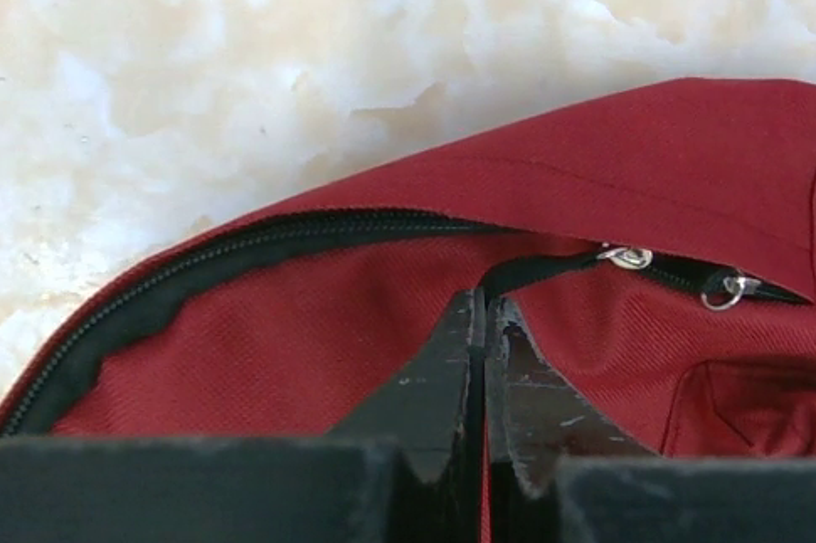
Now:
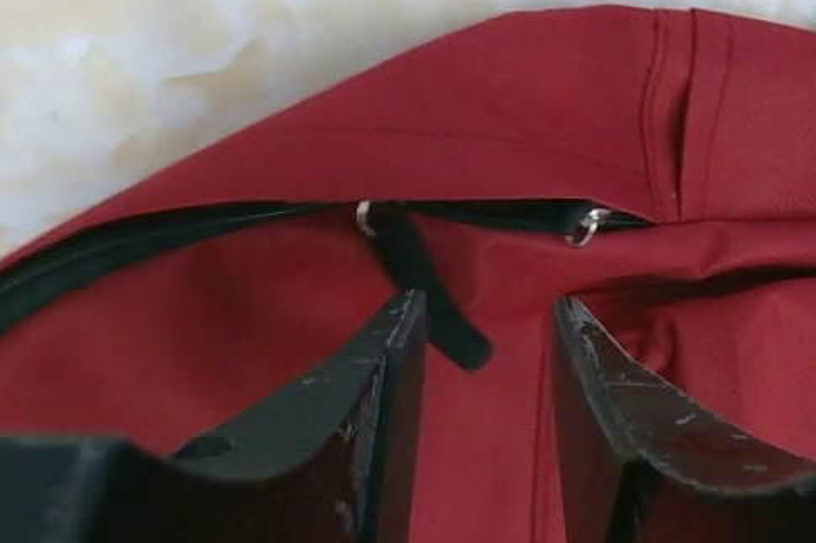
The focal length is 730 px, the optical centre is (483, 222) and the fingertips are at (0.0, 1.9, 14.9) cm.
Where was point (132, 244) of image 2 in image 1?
[312, 236]
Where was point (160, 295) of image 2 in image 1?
[327, 287]
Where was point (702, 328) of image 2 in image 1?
out of view
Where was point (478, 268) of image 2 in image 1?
[616, 317]
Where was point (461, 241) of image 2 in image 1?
[602, 285]
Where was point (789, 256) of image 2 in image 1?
out of view
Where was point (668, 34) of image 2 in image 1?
out of view
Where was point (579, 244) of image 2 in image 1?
[719, 308]
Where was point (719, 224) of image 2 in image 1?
out of view
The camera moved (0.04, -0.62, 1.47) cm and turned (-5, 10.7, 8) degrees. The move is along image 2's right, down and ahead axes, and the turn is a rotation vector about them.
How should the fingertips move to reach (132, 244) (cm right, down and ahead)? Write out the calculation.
Same point in image 1: (312, 236)
Lens distortion: too large to triangulate
Estimated depth ≈ 16.6 cm
Right of the camera = (x - centre x) · depth / focal length = (132 - 483) · 16.6 / 730 = -8.0 cm
Down from the camera = (y - centre y) · depth / focal length = (244 - 222) · 16.6 / 730 = 0.5 cm
From the fingertips = (right, down, depth) - fingertips = (-8.0, 0.5, 16.6) - (0.0, 1.9, 14.9) = (-8.0, -1.4, 1.7) cm
Between the fingers? no
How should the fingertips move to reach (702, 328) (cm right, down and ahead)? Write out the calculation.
Same point in image 1: out of view, so can't triangulate
Estimated depth ≈ 20.5 cm
Right of the camera = (x - centre x) · depth / focal length = (702 - 483) · 20.5 / 730 = 6.2 cm
Down from the camera = (y - centre y) · depth / focal length = (328 - 222) · 20.5 / 730 = 3.0 cm
From the fingertips = (right, down, depth) - fingertips = (6.2, 3.0, 20.5) - (0.0, 1.9, 14.9) = (6.2, 1.1, 5.6) cm
Between the fingers? no
